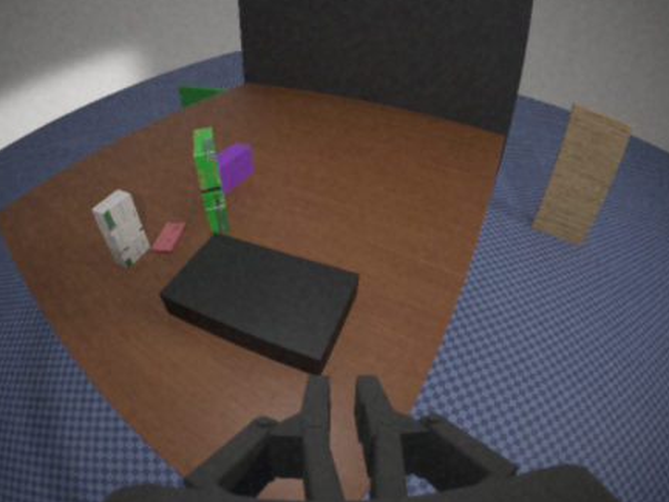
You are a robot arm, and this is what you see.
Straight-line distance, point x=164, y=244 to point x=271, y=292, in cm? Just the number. 23.7
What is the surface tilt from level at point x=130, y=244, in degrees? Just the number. 90
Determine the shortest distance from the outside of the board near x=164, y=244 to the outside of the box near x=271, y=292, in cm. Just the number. 7.5
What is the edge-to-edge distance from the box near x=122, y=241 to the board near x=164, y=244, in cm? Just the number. 1.1
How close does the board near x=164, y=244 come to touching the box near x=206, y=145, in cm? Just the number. 4.5
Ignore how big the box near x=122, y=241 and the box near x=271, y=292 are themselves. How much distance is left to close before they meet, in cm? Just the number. 12.6
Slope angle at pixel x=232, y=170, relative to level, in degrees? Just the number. 89
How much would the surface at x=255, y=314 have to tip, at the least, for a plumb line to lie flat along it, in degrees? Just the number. 90
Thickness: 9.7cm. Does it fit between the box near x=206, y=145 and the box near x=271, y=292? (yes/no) No
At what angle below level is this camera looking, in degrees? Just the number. 43
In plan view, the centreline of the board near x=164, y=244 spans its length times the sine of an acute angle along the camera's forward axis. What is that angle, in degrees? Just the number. 88
